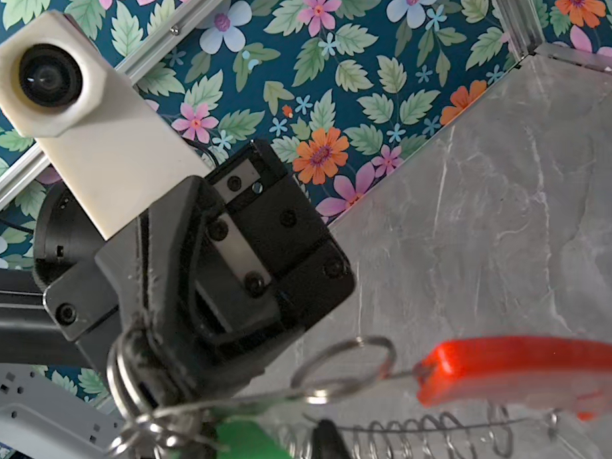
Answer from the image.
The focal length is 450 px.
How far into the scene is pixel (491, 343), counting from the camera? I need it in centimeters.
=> 10.2
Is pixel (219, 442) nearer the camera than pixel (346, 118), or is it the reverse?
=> pixel (219, 442)
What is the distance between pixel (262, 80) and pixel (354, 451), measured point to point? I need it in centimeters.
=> 48.7
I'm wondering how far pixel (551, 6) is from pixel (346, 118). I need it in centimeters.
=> 33.8
